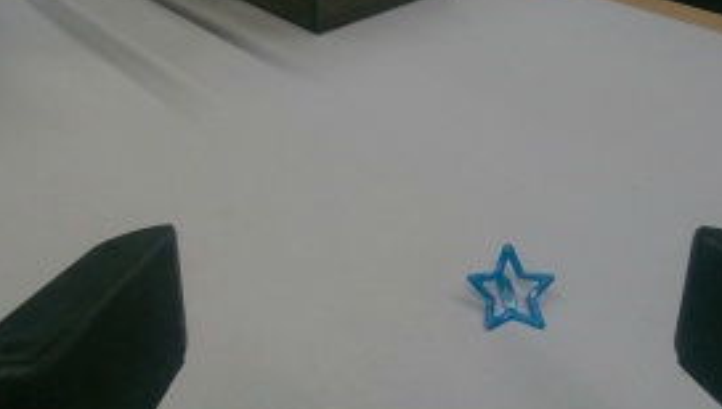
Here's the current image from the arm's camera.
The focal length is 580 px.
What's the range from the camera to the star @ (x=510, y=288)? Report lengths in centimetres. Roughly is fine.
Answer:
Its depth is about 21 centimetres.
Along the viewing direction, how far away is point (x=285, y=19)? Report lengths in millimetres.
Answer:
The camera is 419 millimetres from point (x=285, y=19).
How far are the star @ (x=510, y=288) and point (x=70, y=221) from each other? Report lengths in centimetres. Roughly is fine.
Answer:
approx 18 centimetres
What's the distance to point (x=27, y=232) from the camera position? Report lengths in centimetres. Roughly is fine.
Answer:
Approximately 24 centimetres.
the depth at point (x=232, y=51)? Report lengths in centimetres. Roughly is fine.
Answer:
Depth: 38 centimetres.
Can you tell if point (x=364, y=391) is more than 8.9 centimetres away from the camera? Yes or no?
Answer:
Yes
